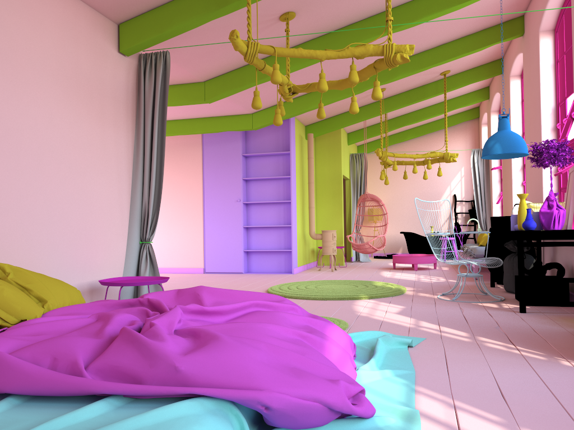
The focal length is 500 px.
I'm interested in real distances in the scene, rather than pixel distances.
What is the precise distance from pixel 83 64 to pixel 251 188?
566 centimetres

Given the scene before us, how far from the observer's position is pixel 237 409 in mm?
1909

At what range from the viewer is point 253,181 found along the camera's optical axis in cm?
992

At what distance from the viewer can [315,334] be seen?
9.00ft

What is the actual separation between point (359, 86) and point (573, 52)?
360 centimetres

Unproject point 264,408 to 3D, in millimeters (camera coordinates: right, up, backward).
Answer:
(-86, -708, -1873)

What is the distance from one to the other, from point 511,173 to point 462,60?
2.26 metres

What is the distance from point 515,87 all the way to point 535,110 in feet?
7.12

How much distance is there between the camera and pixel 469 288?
271 inches

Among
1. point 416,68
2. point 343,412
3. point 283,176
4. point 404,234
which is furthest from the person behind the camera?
point 404,234

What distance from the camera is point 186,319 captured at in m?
2.55

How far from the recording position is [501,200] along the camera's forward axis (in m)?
11.4

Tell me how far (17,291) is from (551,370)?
125 inches

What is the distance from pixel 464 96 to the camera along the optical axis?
38.6ft

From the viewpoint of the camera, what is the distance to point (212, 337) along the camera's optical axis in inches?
84.9

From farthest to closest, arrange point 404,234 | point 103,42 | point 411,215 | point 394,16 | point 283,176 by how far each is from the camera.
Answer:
point 411,215 → point 404,234 → point 283,176 → point 394,16 → point 103,42

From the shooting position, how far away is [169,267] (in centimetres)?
1012

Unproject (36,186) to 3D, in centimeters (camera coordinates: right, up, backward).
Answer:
(-194, 26, -386)

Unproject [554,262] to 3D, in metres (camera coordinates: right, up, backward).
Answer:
(2.99, -0.47, -5.56)

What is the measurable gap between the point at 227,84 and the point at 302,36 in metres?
1.21

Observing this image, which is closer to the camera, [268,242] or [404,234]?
[268,242]

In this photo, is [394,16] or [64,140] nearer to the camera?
[64,140]

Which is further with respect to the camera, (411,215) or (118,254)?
(411,215)
